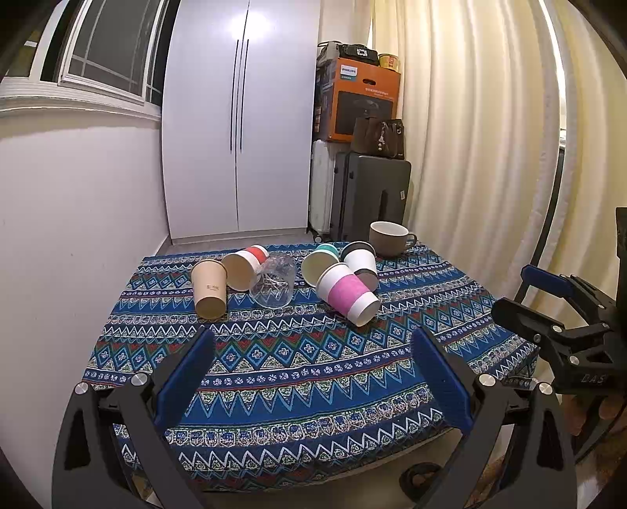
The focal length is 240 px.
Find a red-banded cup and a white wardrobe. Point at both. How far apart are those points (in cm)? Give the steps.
Red-banded cup: pixel (245, 264), depth ~ 41.4 cm
White wardrobe: pixel (239, 118), depth ~ 127.0 cm
Difference in the image plane ~ 97.5 cm
Depth difference = 127.0 - 41.4 = 85.6 cm
Straight-line distance = sqrt(difference in the image plane**2 + depth difference**2) = sqrt(97.5**2 + 85.6**2) = 129.7 cm
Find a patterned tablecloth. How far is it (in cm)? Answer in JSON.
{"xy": [298, 376], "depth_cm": 28.4}
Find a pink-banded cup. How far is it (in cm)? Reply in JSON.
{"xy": [349, 294], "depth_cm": 36.3}
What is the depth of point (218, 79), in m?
1.10
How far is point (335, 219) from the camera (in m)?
1.46
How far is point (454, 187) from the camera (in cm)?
99.1
